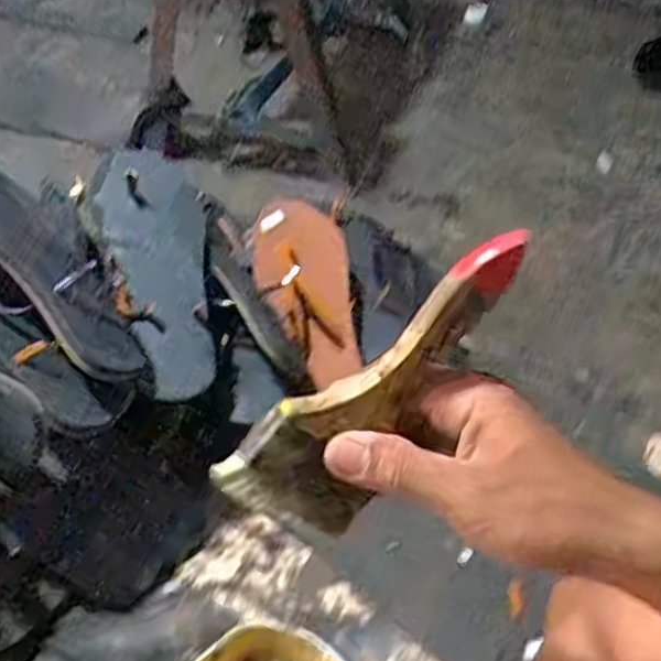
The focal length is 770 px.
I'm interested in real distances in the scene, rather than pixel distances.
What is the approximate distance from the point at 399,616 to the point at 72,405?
31.0 centimetres

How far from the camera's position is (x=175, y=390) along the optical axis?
24.62 inches

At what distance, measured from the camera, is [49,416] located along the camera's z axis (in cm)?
59.9

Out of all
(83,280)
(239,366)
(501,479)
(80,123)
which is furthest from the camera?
(80,123)

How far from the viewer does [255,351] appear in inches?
26.14

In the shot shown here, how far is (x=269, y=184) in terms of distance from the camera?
1.100 meters

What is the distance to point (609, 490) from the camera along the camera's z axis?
330 mm

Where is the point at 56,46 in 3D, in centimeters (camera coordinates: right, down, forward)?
(-43.2, -44.8, 122.1)

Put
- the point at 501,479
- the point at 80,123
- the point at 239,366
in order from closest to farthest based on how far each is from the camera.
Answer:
the point at 501,479, the point at 239,366, the point at 80,123

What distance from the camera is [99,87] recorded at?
1126 millimetres

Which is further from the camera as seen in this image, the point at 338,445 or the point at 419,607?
the point at 419,607

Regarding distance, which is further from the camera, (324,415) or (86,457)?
(86,457)

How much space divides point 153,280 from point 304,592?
0.935 ft

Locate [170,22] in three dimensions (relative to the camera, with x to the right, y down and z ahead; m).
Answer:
(-0.198, -0.381, 0.957)

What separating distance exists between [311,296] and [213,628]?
0.944 feet

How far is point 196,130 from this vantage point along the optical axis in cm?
107.2

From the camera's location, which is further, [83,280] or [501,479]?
[83,280]

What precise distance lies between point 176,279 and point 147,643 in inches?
11.47

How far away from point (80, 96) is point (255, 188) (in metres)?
0.287

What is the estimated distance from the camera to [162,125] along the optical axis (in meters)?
1.100

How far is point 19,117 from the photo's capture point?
114.7cm

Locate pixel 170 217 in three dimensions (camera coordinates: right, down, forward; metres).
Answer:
(-0.134, -0.095, 0.648)

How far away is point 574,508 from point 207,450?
37.9cm
